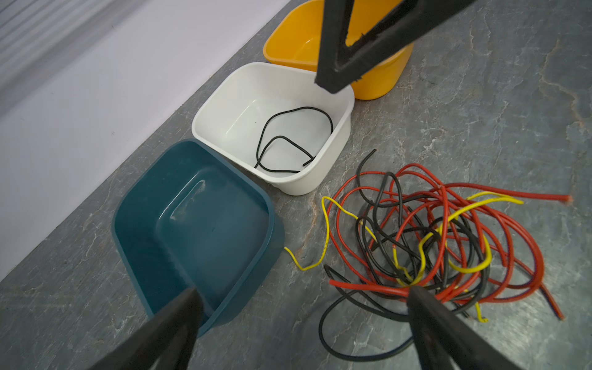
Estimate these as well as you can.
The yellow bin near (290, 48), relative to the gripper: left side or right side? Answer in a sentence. To bring the tool in line with the yellow bin near (290, 48), nudge it left.
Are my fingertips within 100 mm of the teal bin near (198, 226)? No.
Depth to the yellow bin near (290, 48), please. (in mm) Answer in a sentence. The yellow bin near (290, 48) appears at a camera distance of 423 mm.
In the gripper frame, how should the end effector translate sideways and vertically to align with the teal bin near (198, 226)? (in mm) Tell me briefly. Move 153 mm left and 114 mm down.
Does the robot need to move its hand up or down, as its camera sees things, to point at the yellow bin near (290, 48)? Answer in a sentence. To face the yellow bin near (290, 48) head-on, the arm should shift in its camera frame up.
